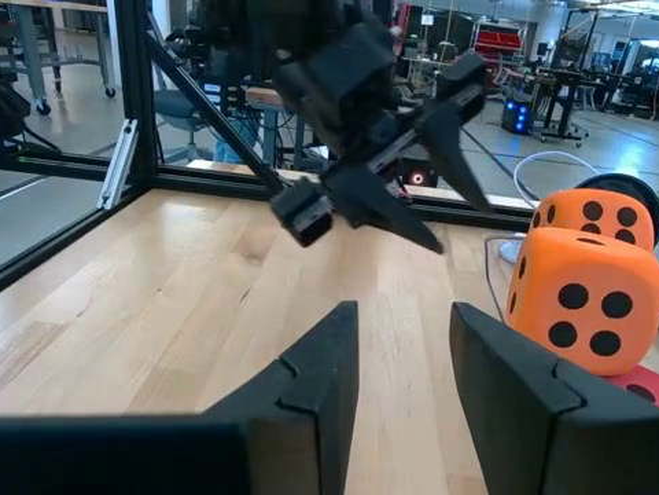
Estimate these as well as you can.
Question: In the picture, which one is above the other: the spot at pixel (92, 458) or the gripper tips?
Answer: In the picture, the gripper tips are above the spot at pixel (92, 458).

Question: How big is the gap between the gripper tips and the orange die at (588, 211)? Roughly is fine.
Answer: The gap is 12 inches.

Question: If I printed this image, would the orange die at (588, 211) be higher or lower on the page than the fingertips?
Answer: The orange die at (588, 211) is higher in the image.

